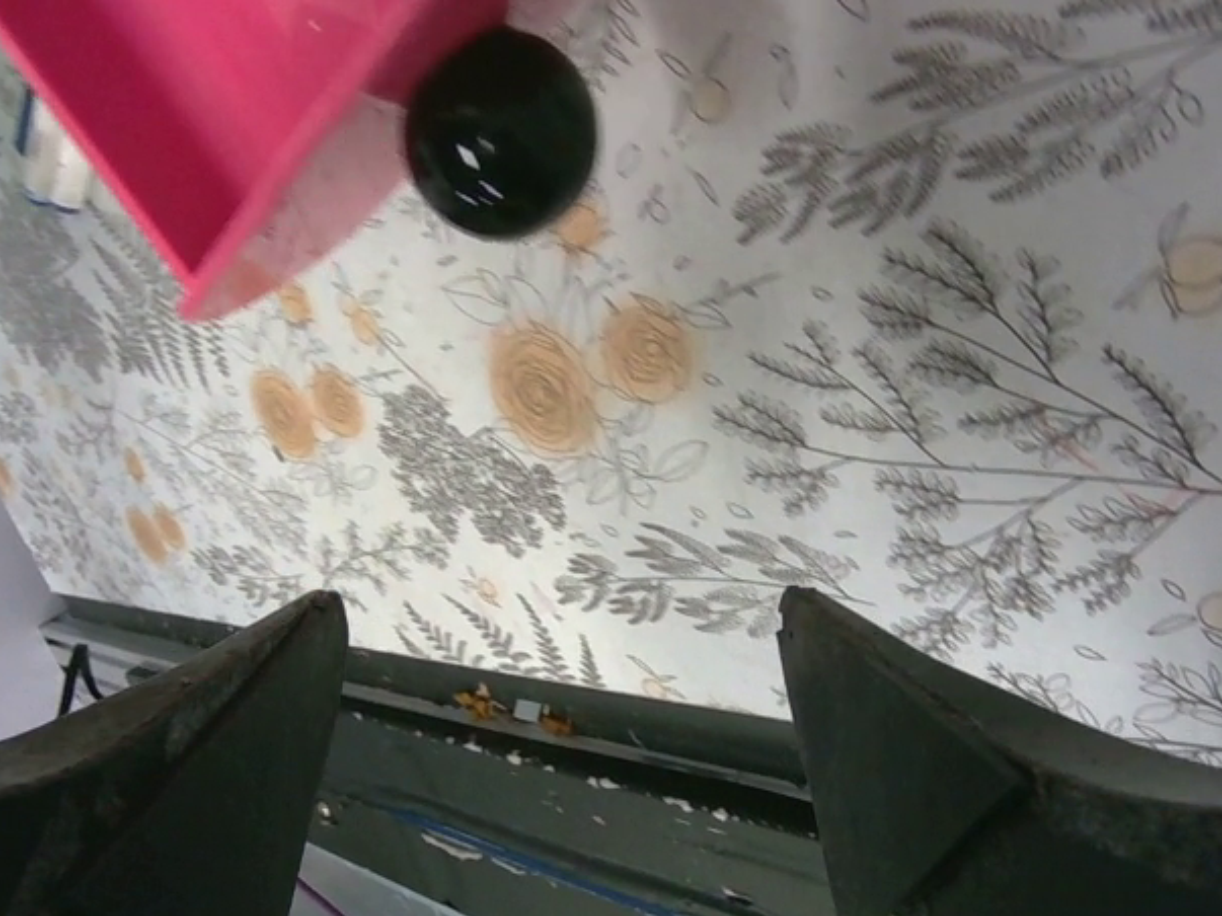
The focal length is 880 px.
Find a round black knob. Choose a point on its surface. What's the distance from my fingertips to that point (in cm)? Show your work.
Where the fingertips would meet: at (560, 604), depth ≈ 14.9 cm
Round black knob: at (501, 130), depth ≈ 12.5 cm
Forward = object depth - fingertip depth = 12.5 - 14.9 = -2.4 cm
Right of the fingertips ≈ -0.8 cm
Down from the fingertips ≈ -7.0 cm
Straight-line distance = √(forward² + right² + down²) = √((-2.4)² + (-0.8)² + (-7.0)²) = 7.4 cm
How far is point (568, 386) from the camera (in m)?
0.253
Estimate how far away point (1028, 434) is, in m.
0.179
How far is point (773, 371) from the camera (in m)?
0.210
